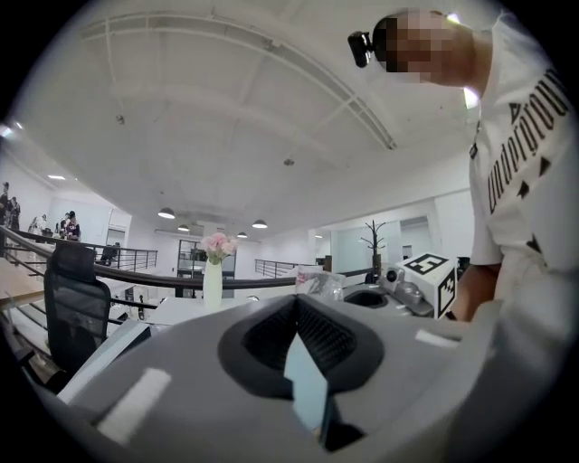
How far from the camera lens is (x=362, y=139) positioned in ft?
7.77

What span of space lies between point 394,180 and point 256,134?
292.5cm

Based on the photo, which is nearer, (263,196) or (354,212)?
(354,212)

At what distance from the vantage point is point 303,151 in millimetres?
2864

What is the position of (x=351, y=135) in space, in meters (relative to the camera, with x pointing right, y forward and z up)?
(1.184, 2.299, 1.900)

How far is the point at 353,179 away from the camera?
3016 mm

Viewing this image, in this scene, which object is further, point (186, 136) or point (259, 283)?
point (186, 136)

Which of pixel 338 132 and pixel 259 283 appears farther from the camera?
pixel 338 132

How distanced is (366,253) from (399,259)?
3.726ft

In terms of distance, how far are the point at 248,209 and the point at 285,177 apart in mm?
2643

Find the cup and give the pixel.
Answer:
(317,282)

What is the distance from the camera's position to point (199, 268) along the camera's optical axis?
588.7 centimetres

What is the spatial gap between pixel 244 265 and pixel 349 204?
523.1 centimetres

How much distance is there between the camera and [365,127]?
2.08 m

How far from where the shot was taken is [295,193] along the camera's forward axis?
457.3cm

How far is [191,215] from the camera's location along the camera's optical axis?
5280mm

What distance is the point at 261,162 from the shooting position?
3.21m

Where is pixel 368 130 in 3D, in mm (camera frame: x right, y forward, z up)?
(1489, 2122, 1939)
